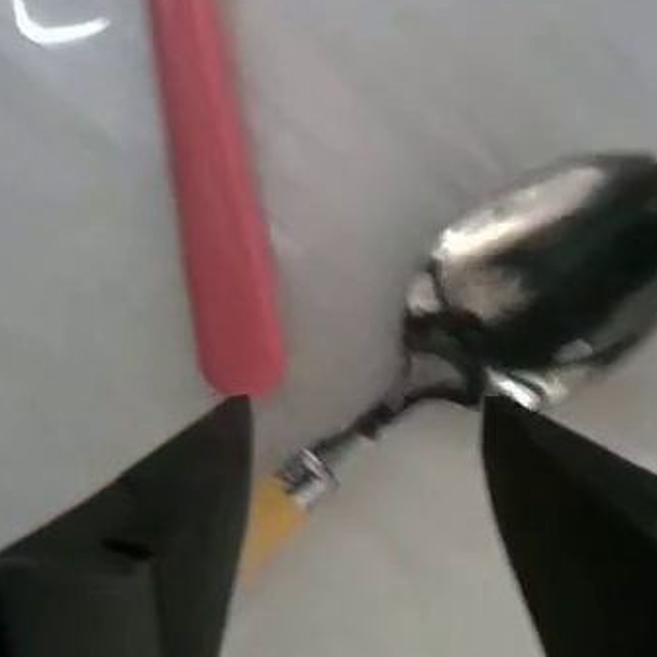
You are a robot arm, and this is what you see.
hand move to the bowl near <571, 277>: 0.035 m to the right, 0.023 m up, 0.017 m forward
